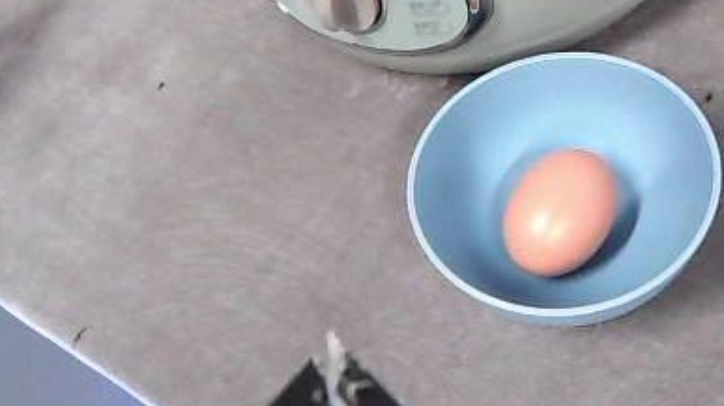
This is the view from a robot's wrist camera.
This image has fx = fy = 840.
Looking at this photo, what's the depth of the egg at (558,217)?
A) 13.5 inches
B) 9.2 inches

A

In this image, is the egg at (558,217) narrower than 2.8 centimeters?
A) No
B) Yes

A

